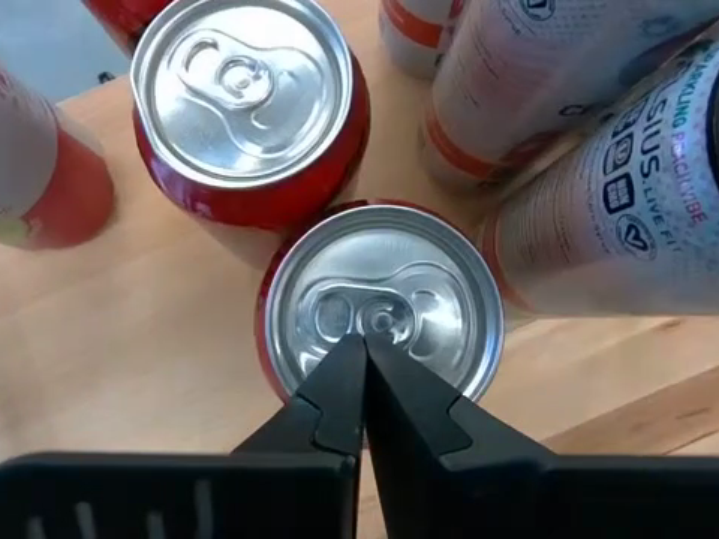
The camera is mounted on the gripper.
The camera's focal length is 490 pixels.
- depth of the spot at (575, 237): 5 in
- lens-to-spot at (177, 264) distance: 9 in
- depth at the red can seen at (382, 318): 4 in
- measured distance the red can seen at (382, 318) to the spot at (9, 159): 5 in
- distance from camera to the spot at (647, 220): 4 in
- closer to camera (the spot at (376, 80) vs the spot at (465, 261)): the spot at (465, 261)
